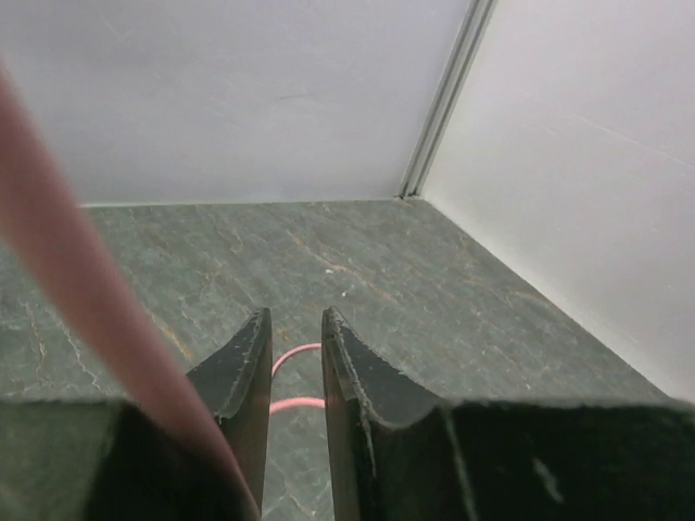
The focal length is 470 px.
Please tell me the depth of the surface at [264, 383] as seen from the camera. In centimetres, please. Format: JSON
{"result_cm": 11.0}
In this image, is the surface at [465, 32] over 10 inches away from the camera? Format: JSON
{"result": true}
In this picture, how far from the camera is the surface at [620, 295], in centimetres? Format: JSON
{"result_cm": 67.2}
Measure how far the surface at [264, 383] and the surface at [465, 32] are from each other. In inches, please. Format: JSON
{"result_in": 33.4}
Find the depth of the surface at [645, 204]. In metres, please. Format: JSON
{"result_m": 0.642}
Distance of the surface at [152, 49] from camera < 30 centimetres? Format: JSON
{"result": false}
